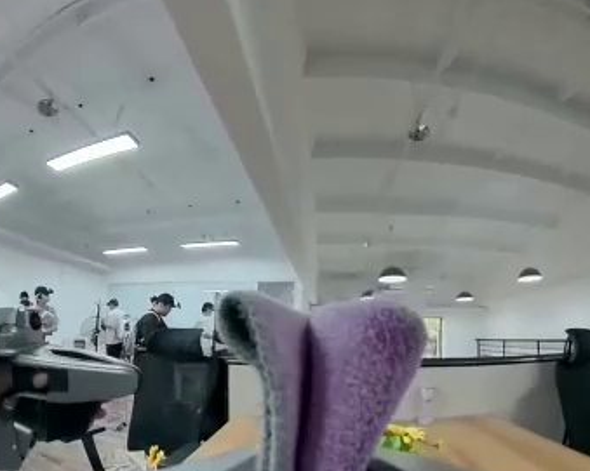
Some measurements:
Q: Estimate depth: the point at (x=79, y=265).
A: 5095 millimetres
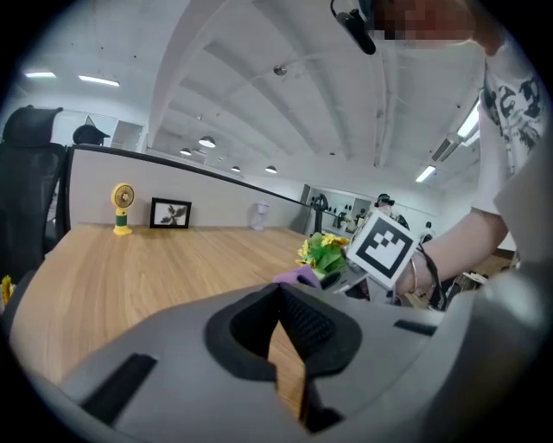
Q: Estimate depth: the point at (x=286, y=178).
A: 5998 millimetres
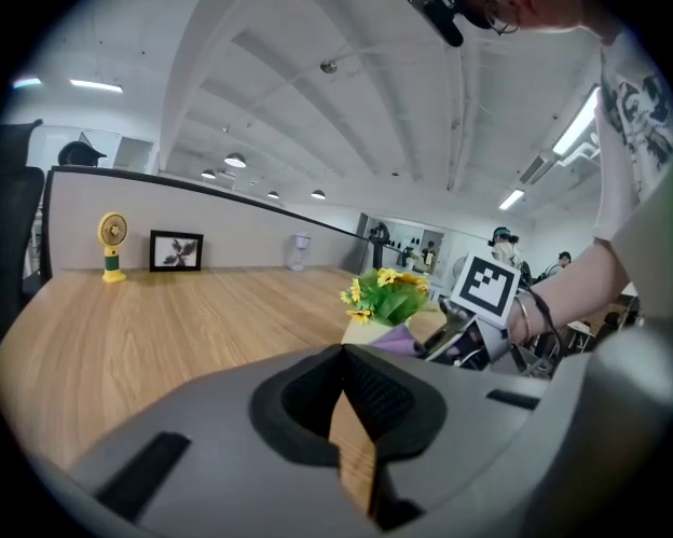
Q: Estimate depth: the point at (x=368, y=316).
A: 245 millimetres
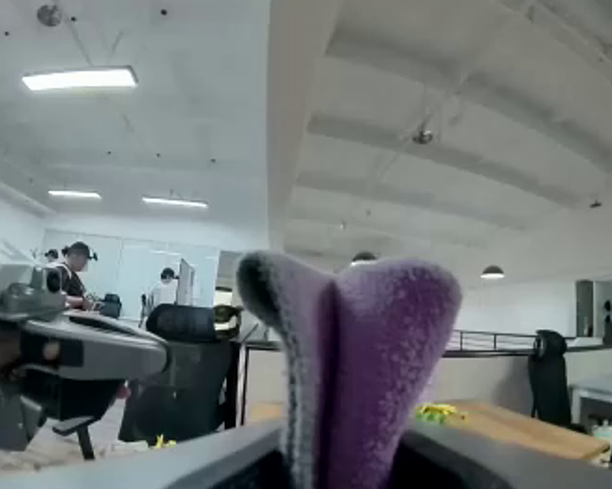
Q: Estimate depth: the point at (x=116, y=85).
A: 2031 millimetres
